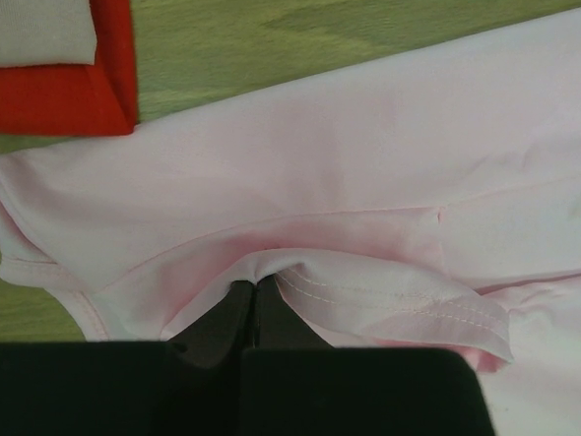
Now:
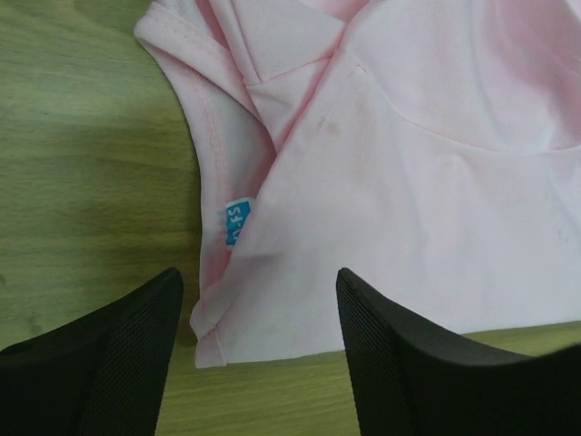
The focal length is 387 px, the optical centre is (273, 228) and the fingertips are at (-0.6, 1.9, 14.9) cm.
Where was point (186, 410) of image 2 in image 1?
out of view
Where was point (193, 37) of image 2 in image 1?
[39, 270]
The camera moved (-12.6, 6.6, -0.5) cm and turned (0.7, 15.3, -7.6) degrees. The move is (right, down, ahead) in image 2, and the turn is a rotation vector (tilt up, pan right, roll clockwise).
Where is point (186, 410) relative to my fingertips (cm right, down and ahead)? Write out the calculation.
In image 1: out of view, so can't triangulate
Depth ≈ 19.6 cm
Right of the camera ≈ -4.4 cm
Down from the camera ≈ 9.4 cm
Offset = (right, down, depth) − fingertips = (-4.4, 9.4, 19.6) − (-0.6, 1.9, 14.9) = (-3.8, 7.5, 4.7) cm
Between the fingers? no
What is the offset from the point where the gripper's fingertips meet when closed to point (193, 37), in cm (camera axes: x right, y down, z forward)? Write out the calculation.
In image 1: (39, 270)
Lens distortion: small
Corrected for the turn = (39, 270) rotated by (-0.7, -15.3, 7.6) degrees = (-140, 239)
Disparity in x = -140 − 193 = -333 px
Pixels from centre = -140 − 273 = -413 px
Depth = (focal length × move right − pixels from centre × move ahead) ÷ disparity = (387 × (-12.6) − (-413) × (-0.5)) ÷ (-333) = (-4876.2 − 206.5) ÷ (-333) = -5082.7 ÷ (-333) = 15.3 cm
Right of the camera = (x − centre x) × depth ÷ focal length = (193 − 273) × 15.3 ÷ 387 = -3.2 cm
Down from the camera = (y − centre y) × depth ÷ focal length = (37 − 228) × 15.3 ÷ 387 = -7.6 cm
Offset = (right, down, depth) − fingertips = (-3.2, -7.6, 15.3) − (-0.6, 1.9, 14.9) = (-2.6, -9.5, 0.4) cm
Between the fingers? no
